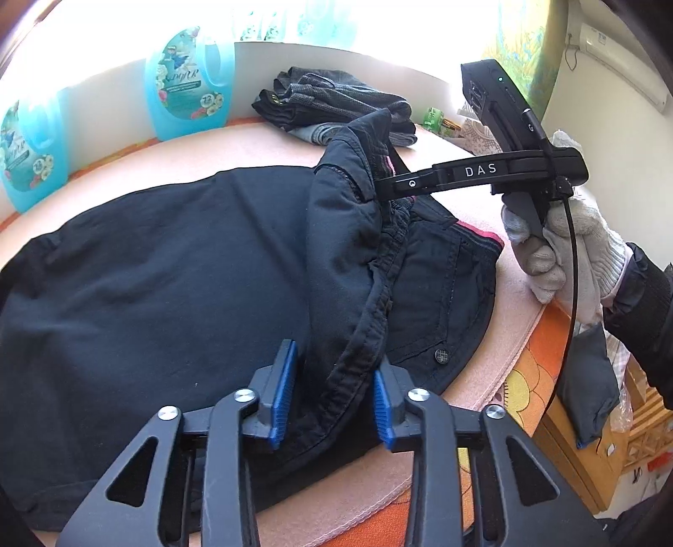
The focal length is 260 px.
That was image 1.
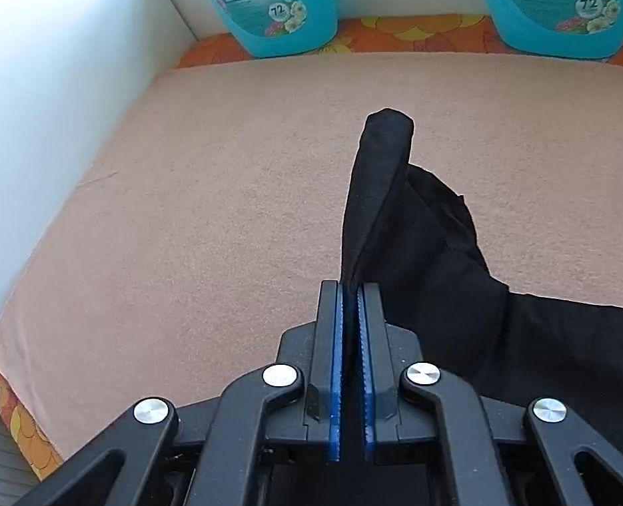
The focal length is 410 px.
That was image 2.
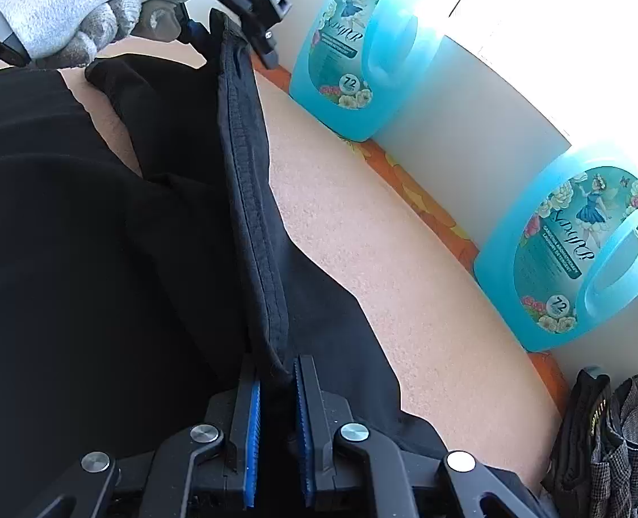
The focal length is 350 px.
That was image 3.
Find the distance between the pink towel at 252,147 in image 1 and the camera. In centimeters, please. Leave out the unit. 31.8
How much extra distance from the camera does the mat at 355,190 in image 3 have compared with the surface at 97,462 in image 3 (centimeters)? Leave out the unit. 28.0
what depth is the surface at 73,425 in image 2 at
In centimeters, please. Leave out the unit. 30.5
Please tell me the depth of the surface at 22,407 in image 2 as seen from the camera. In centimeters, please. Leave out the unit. 34.5
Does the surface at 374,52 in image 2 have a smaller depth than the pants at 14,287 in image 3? No
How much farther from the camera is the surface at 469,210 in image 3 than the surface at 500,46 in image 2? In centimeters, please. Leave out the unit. 6.6
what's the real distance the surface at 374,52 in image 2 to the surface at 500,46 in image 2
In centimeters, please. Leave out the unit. 13.9
